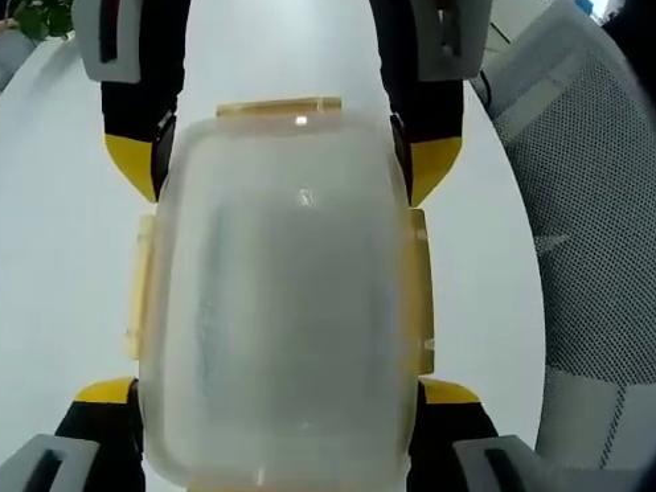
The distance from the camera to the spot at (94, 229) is 17.7 cm.
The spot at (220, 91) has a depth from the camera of 22.2 cm.
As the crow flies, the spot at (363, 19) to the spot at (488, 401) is 41.9 cm.
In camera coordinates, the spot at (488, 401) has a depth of 14.7 cm.
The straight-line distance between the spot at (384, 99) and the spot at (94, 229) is 27.7 cm.
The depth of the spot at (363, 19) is 27.4 cm.
